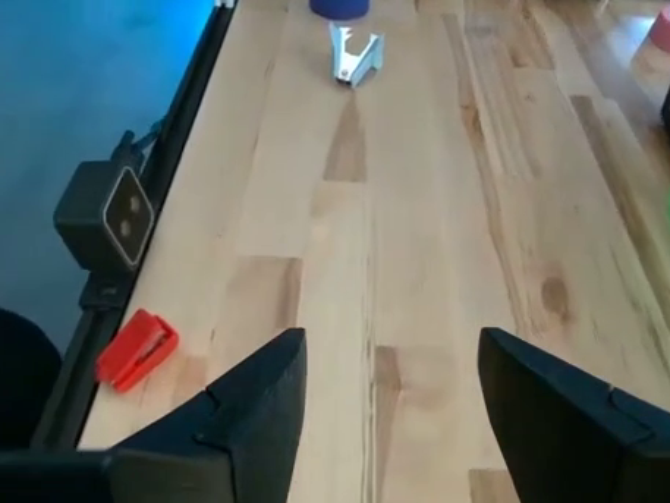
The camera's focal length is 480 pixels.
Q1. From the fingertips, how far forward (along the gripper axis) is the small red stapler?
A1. 0.106 m

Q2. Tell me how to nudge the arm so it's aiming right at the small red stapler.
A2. Left: 0.116 m; down: 0.065 m

